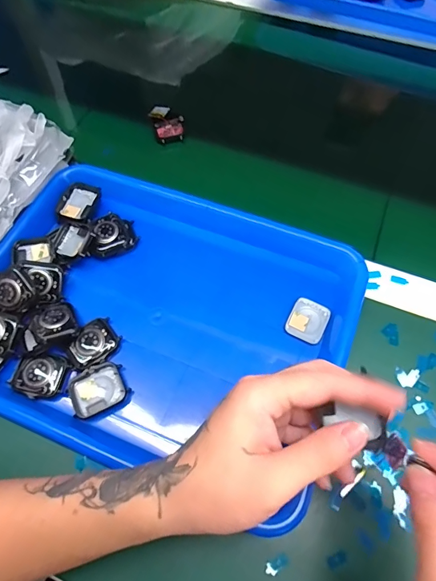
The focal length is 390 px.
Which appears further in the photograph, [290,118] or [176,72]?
[290,118]

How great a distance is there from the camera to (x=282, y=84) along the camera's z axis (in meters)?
1.001

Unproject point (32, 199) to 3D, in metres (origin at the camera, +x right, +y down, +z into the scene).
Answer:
(-0.187, -0.092, 0.395)

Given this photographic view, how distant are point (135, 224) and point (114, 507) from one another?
0.873 ft

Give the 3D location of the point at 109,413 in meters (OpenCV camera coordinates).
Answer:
(-0.090, 0.102, 0.324)

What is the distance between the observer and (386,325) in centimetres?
36.2

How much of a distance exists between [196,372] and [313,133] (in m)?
0.930

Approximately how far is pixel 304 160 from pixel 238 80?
0.933 ft

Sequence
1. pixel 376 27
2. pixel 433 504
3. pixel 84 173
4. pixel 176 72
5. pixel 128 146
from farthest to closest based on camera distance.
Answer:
pixel 128 146
pixel 176 72
pixel 376 27
pixel 84 173
pixel 433 504

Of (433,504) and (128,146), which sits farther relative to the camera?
(128,146)

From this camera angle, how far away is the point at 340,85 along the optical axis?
99.8 cm

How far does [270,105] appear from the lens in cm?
102.9

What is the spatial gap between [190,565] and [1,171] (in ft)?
1.171

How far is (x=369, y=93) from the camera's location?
3.242 feet

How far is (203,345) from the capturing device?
0.352 metres

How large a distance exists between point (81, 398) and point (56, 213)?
192 millimetres

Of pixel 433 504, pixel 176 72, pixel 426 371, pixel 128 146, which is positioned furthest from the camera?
pixel 128 146

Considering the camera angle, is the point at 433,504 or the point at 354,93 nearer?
the point at 433,504

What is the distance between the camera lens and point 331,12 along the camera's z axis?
59.4 centimetres

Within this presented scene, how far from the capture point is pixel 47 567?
9.26 inches

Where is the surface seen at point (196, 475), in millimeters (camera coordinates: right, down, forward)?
(-12, 99, 209)

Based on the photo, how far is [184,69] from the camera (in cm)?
80.6

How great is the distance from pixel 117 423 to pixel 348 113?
100.6 centimetres
